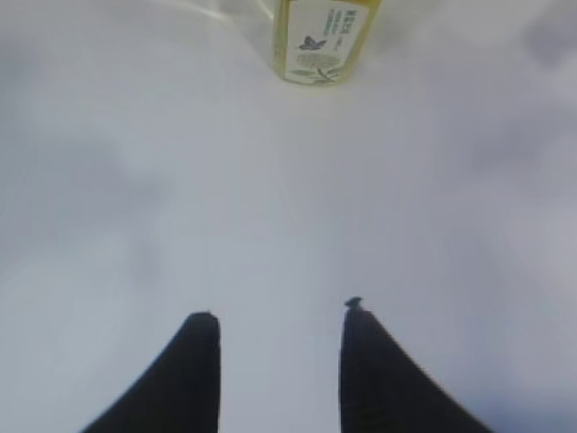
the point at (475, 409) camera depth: 419 mm.
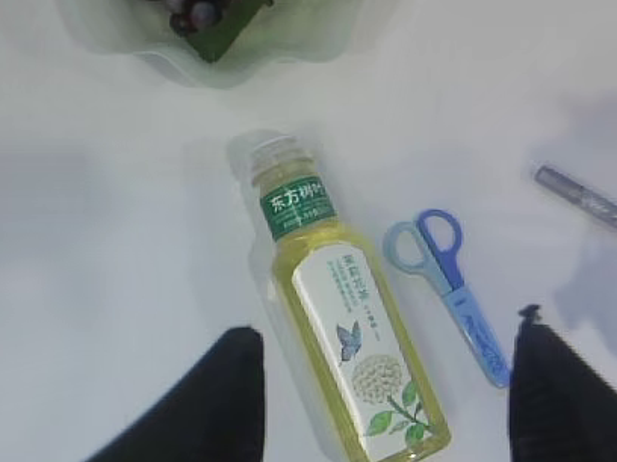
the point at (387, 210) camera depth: 496 mm.
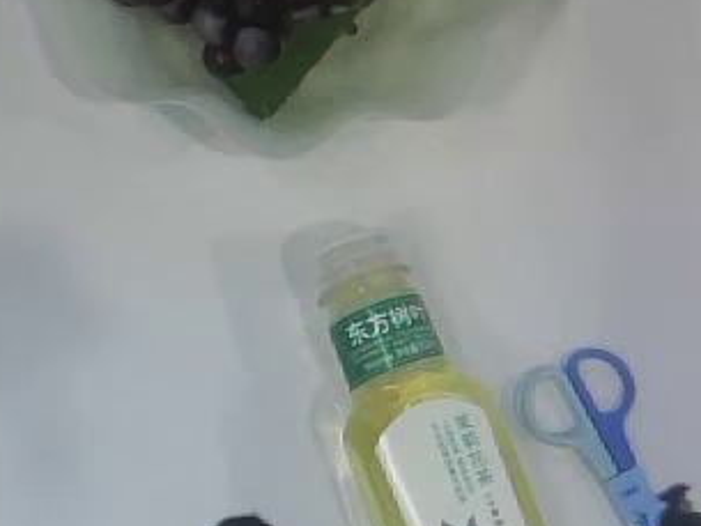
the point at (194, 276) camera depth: 497 mm.
